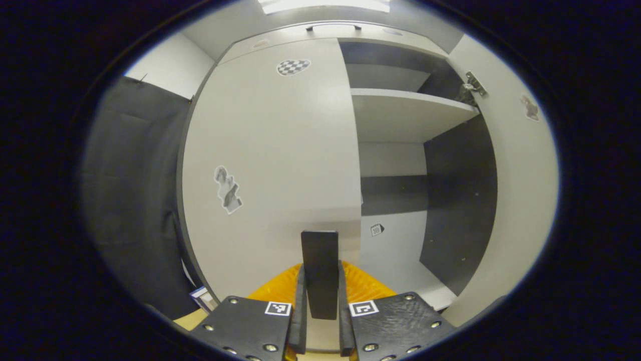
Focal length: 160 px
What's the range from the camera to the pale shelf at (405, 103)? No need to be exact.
around 19 cm

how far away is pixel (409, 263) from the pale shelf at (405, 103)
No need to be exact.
around 53 cm

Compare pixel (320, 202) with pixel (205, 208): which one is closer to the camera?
pixel (320, 202)

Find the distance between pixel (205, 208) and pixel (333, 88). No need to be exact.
around 24 cm

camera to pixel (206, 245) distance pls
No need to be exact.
around 17 cm

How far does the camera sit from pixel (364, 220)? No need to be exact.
around 45 cm

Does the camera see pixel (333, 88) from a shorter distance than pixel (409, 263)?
yes

